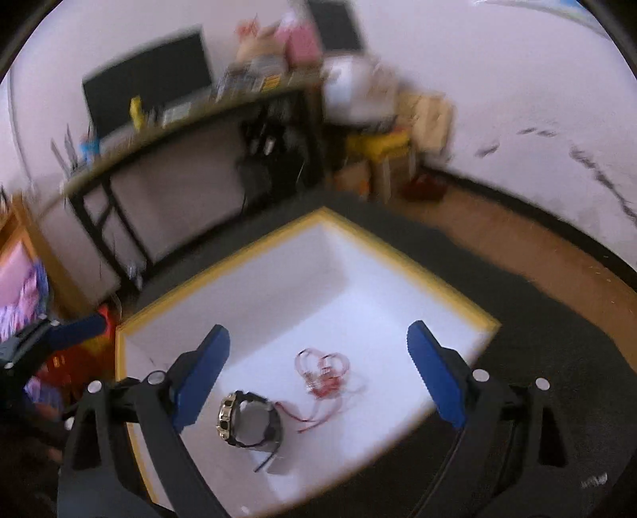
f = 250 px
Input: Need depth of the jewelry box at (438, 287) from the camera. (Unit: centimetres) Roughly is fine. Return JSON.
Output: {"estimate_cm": 19}
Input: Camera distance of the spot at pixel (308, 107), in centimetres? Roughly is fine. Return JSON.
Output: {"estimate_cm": 78}
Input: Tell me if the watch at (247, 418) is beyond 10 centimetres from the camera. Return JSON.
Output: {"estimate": true}
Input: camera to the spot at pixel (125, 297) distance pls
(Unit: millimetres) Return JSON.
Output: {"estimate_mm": 1119}
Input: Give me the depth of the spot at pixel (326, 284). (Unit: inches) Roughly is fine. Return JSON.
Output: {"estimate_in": 14}
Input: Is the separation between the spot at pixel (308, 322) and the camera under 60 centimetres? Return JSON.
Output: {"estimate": true}
